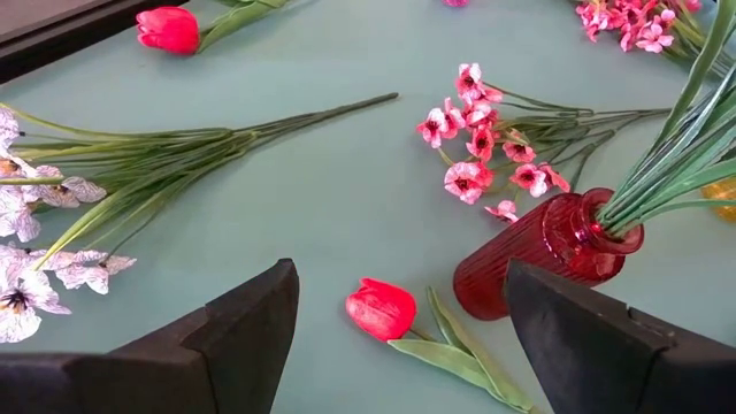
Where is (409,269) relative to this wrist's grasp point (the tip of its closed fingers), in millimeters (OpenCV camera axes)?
(20, 26, 178)

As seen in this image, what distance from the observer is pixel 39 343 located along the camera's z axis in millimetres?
218

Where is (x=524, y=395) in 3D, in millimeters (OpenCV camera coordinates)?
(109, 131, 261)

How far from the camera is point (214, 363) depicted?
59mm

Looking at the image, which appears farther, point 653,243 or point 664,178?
point 653,243

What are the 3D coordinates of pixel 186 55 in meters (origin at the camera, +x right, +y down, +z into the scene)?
(-0.165, -0.138, 0.330)

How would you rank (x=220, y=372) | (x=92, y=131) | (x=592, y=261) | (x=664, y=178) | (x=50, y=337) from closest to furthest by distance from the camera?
(x=220, y=372)
(x=664, y=178)
(x=592, y=261)
(x=50, y=337)
(x=92, y=131)

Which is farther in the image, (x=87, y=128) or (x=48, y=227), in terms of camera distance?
(x=87, y=128)

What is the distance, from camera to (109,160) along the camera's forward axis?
0.252m

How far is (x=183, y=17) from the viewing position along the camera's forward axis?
30.9cm

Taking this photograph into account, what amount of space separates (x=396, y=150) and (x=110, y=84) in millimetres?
243

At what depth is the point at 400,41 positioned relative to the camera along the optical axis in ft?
1.294

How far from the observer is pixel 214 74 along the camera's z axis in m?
0.328

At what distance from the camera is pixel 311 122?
1.070ft

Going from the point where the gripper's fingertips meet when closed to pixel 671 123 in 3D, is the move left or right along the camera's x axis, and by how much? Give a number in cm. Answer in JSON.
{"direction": "right", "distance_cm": 10.5}

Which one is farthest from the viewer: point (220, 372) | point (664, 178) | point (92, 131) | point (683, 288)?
point (683, 288)

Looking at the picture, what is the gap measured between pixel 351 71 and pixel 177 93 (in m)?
0.157

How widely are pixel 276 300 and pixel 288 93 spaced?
285 millimetres

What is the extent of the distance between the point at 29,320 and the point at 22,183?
79 millimetres

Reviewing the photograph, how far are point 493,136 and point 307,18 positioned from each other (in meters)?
0.224

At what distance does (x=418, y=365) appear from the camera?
25.8cm

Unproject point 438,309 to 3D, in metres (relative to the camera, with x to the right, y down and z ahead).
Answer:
(0.050, 0.073, 0.274)

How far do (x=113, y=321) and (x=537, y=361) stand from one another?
0.819 feet

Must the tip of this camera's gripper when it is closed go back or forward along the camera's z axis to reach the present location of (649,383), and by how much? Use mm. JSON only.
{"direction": "back", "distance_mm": 51}

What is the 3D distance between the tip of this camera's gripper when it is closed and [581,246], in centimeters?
12.1

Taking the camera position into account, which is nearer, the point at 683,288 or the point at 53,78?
the point at 53,78

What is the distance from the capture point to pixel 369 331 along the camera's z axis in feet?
0.812
